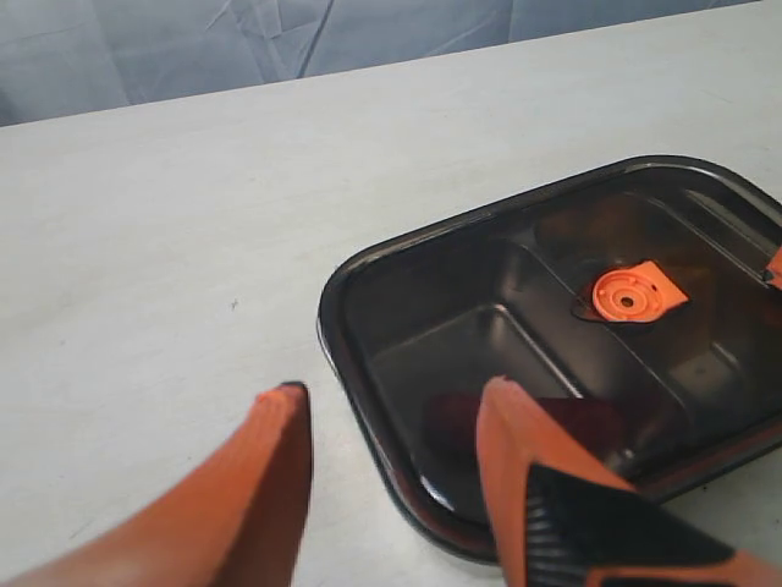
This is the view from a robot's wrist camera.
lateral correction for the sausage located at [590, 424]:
Right
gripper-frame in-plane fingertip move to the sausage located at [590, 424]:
Right by 9.0 cm; down by 9.3 cm
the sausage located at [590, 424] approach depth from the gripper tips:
13.3 cm
